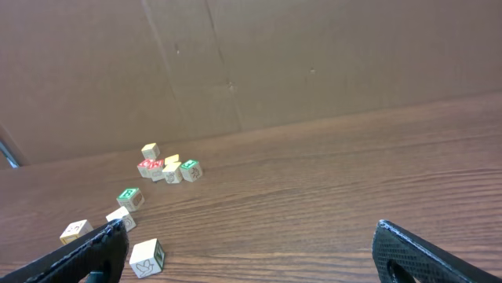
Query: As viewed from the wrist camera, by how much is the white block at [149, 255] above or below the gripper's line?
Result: 0.184 meters down.
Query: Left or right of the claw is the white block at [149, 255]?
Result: Left.
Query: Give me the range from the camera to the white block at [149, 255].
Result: 0.308 meters.
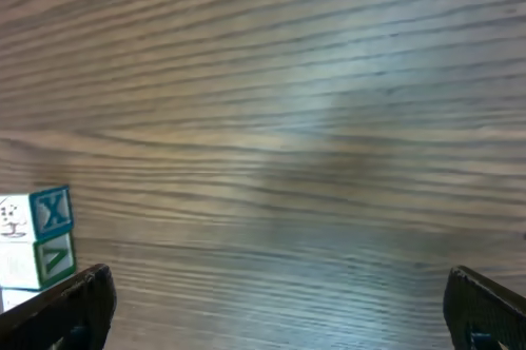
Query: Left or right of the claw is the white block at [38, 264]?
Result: Left.
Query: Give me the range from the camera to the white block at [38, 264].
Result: 0.207 meters.
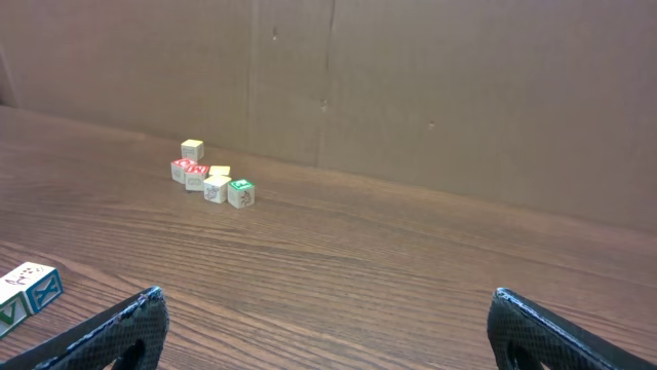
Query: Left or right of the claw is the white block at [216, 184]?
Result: Left.
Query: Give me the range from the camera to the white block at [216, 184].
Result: 0.483 meters.
